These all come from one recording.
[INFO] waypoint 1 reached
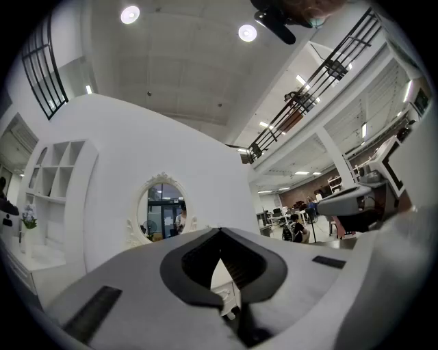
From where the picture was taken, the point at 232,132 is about 17.2 feet away.
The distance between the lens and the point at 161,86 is 9.8 feet.
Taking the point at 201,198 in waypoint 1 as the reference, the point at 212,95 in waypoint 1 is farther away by 8.9 feet.
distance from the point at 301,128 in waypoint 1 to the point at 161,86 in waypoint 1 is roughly 16.7 feet
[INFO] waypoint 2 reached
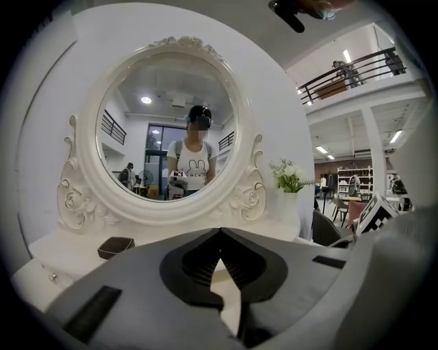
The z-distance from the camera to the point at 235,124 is 1.1 feet.
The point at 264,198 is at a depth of 1.2 feet.
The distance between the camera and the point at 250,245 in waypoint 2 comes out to 0.2 feet.
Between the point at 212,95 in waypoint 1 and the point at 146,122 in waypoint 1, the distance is 12.5 feet.
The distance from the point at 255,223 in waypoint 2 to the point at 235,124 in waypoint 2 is 1.2 feet.
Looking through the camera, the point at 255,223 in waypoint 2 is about 1.1 feet away.
